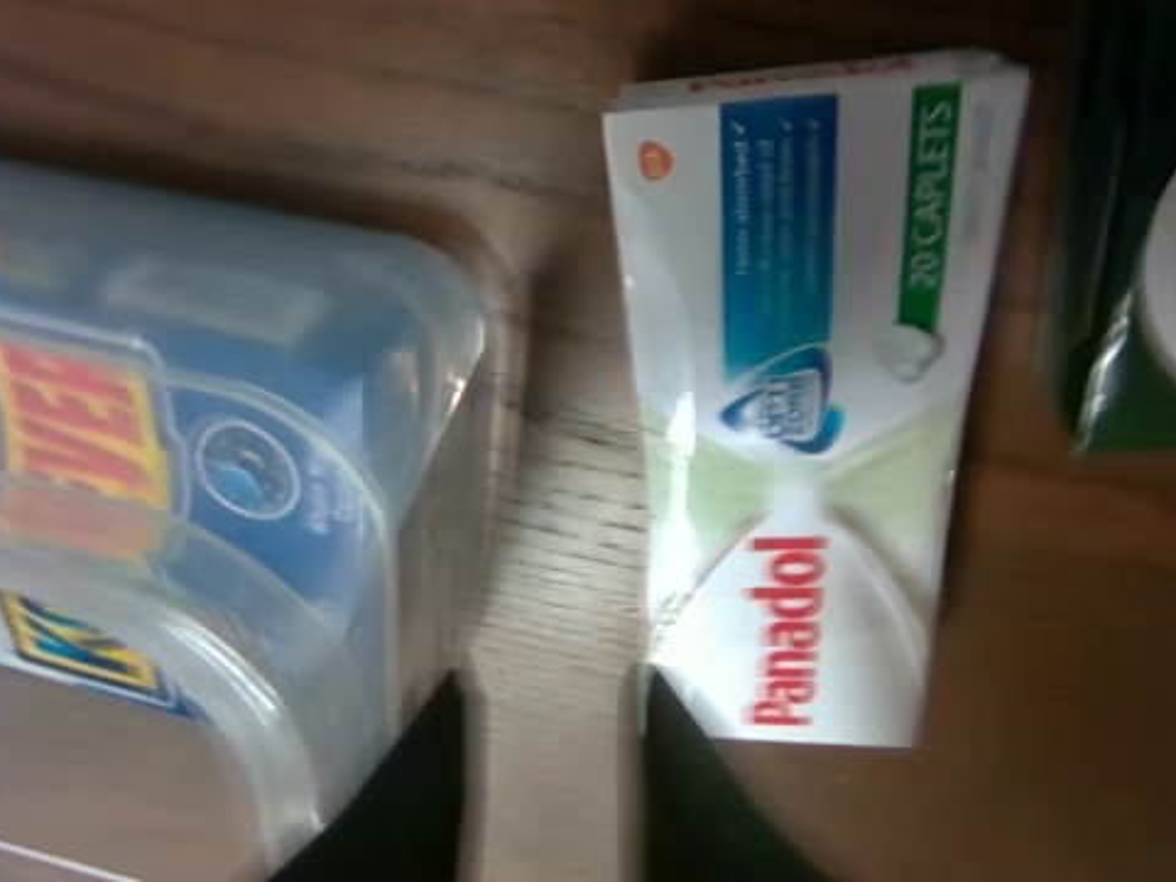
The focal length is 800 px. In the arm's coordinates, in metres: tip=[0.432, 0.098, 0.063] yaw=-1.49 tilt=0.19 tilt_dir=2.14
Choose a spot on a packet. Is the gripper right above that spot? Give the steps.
Packet: pixel (812, 180)
Where the gripper would land: (614, 432)
Gap right in the image ≈ 0.026 m
Gap up in the image ≈ 0.056 m
Image right, in the arm's axes = (cos(yaw), sin(yaw)) = (cos(-1.49), sin(-1.49)) = (0.081, -0.997)
Image up, in the arm's axes = (-sin(yaw), cos(yaw)) = (0.997, 0.081)
Move = gap right · image right + gap up · image up = 0.026 · (0.081, -0.997) + 0.056 · (0.997, 0.081) = (0.058, -0.021) m
Target = tip + move = (0.432, 0.098) + (0.058, -0.021) = (0.490, 0.077) m
Length of the move = √(0.058² + (-0.021)²) = 0.062 m
Lined up (within 0.02 m)? 0.062 ≥ 0.02, so no
